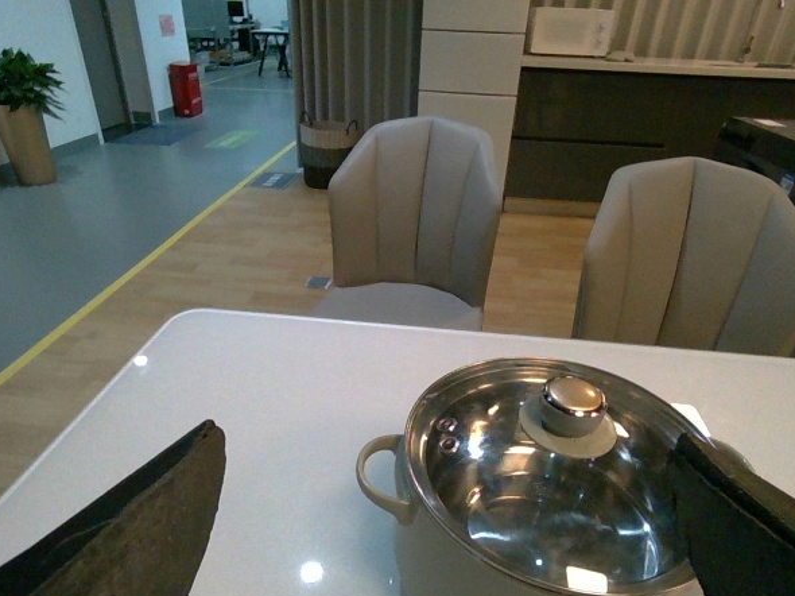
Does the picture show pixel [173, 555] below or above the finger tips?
Pixel [173, 555] appears below the finger tips in the picture.

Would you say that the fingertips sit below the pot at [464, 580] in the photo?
No.

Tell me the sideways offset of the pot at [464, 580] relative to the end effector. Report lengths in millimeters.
Should be 34 mm right.

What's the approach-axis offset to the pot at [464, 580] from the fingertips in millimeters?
Something like 137 mm.

